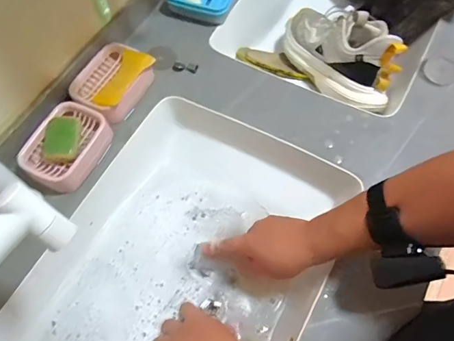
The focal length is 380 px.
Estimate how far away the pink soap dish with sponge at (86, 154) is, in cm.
56.2
